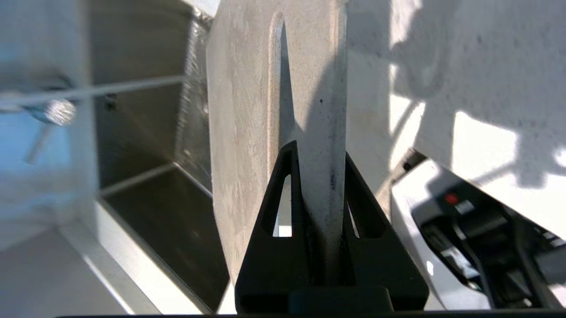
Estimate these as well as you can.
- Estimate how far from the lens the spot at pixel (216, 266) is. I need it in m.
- 0.654 meters
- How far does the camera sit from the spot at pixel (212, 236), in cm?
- 71.1 centimeters
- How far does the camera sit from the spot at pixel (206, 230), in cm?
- 71.8 centimeters
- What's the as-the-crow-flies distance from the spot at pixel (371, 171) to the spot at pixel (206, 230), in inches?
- 22.2 inches
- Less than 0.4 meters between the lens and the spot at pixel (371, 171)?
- Yes
